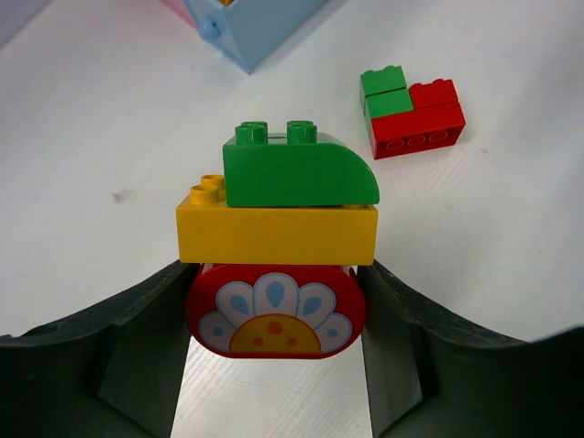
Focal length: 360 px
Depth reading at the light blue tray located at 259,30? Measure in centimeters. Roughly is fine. 30
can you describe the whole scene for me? a black gripper has a stack of toy bricks between its fingers, with a green one on top, a yellow one in the middle and a red one with a flower picture at the bottom. a small cluster of red and green bricks sits on the pale surface to the right. part of a light blue, box-like object shows at the top edge.
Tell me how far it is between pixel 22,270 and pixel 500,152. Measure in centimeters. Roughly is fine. 41
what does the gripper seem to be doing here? it seems to be holding or moving a small stack of toy building blocks.
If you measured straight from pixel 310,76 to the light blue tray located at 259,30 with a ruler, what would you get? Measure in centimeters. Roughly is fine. 6
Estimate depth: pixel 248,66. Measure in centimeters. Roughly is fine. 32
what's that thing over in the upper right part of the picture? some red and green toy bricks
